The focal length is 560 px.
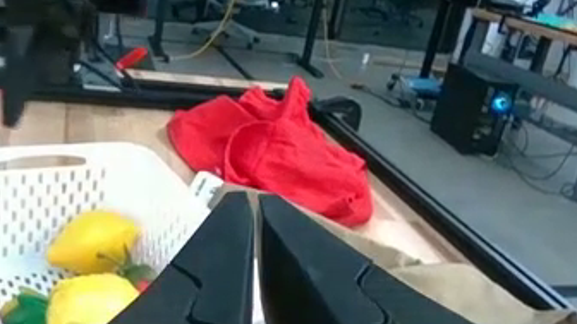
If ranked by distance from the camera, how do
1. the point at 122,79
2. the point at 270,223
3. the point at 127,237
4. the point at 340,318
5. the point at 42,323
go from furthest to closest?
the point at 122,79 > the point at 127,237 > the point at 42,323 > the point at 270,223 > the point at 340,318

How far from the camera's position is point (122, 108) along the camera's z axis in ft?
2.29

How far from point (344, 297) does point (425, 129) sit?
418.1 cm

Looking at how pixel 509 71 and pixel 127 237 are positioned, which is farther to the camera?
pixel 509 71

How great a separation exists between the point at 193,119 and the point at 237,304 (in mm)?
602

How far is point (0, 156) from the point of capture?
1.142ft

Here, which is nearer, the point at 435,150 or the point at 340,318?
the point at 340,318

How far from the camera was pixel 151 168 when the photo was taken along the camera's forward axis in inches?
14.90

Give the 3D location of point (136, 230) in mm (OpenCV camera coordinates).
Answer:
(-106, 48, 384)

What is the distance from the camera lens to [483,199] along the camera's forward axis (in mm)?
3173

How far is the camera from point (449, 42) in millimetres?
4805

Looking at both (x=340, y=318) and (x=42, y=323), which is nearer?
(x=340, y=318)

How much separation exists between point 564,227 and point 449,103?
1.08 meters

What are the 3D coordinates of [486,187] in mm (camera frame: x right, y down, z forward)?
(1103, 137, 3347)

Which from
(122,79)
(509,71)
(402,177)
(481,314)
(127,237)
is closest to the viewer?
(127,237)

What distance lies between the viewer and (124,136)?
0.62 metres

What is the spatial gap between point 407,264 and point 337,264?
38.6cm

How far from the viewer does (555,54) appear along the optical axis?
3880 mm

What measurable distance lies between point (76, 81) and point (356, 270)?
687mm

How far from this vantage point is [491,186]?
11.145 feet

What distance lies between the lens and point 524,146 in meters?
3.97

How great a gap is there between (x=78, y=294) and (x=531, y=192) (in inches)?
136.33

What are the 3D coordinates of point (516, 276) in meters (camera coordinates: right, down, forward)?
(0.185, 0.093, 0.496)
